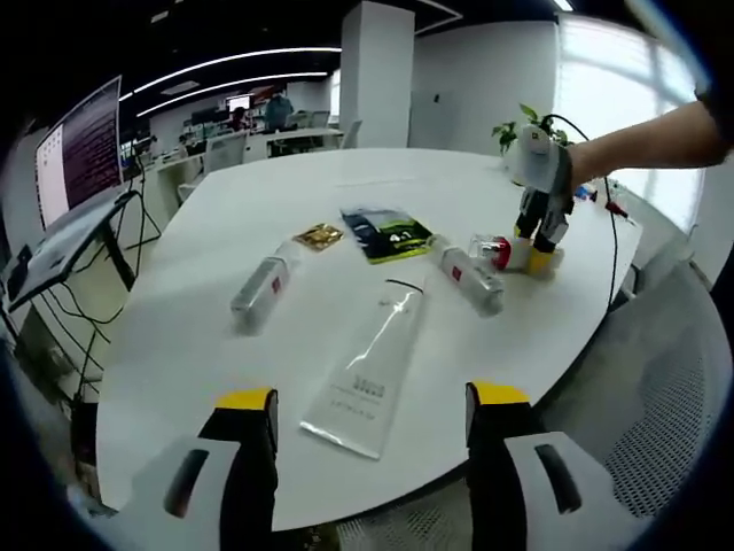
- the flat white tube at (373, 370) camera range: 184 mm
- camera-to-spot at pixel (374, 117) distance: 2580 mm
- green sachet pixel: (388, 234)
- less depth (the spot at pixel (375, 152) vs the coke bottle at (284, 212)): No coke bottle visible
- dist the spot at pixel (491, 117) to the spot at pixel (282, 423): 3275 mm
